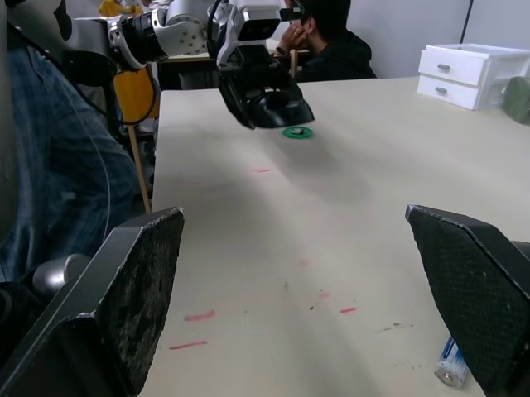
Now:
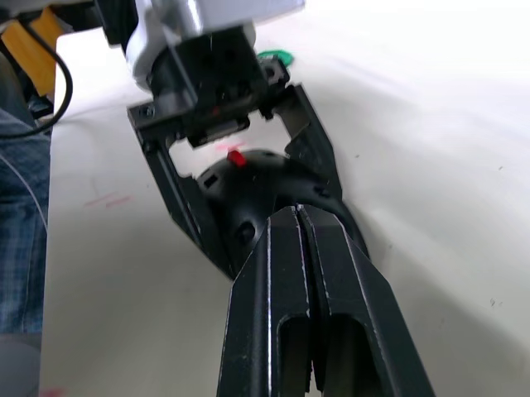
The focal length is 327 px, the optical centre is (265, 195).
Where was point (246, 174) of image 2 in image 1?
moved
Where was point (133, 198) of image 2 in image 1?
[204, 183]
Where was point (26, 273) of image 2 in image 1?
[84, 248]
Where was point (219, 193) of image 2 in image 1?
moved
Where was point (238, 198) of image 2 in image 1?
moved
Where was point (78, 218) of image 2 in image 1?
[172, 185]
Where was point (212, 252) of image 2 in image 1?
moved
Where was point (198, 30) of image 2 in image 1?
moved
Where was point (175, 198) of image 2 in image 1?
moved
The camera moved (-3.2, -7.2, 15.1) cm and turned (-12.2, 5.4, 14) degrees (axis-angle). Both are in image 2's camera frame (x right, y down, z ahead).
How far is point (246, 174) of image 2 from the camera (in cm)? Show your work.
In image 1: it moved, so can't triangulate
Depth ~ 15.0 cm
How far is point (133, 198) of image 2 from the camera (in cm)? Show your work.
In image 1: (204, 183)
Lens distortion: small
With the camera's turn undone = (204, 183) rotated by (12.2, -5.4, -14) degrees = (160, 131)
Disparity in y = 131 - 198 = -67 px
Pixels from centre = 131 - 195 = -64 px
Depth = (focal length * move down - pixels from centre * move ahead) / disparity = (327 * (-7.2) - (-64) * 15.1) / (-67) = (-2354.4 - (-966.4)) / (-67) = -1388 / (-67) = 20.7 cm
